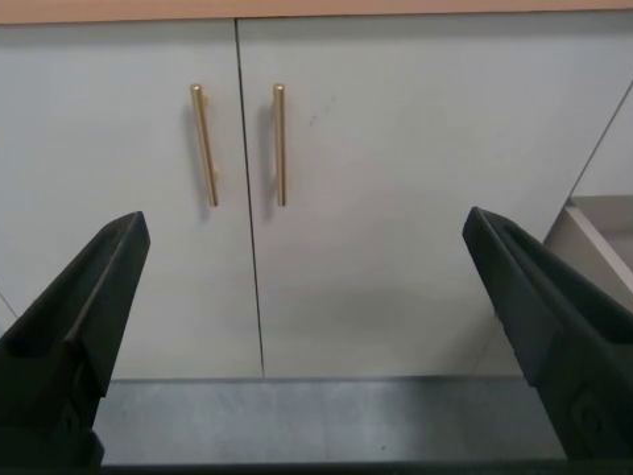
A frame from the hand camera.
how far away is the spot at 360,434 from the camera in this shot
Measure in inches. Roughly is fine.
The camera is 34 in from the spot at 360,434.
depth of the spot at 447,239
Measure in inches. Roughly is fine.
It's 23 in away.
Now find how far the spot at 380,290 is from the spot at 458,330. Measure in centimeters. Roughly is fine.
It's about 19 cm.
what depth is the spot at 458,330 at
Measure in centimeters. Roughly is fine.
The camera is 76 cm from the spot at 458,330.
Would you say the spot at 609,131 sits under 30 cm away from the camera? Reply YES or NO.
NO
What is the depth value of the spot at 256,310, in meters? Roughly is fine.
Looks like 0.67 m.
